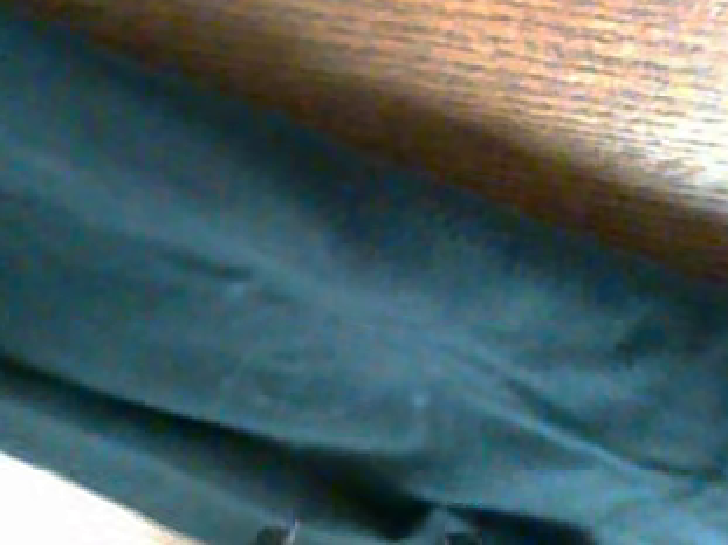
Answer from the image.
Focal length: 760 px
Q: More than 4 inches between the camera and the spot at 214,104?
A: yes
Q: hey which is further back, the spot at 516,515 or the spot at 441,24
Use a full sentence.
A: Measured from the camera, the farther of the spot at 516,515 and the spot at 441,24 is the spot at 516,515.
Q: camera to the spot at 579,113 distance pls
Use a full sentence.
A: The estimated depth of the spot at 579,113 from the camera is 4.6 inches.
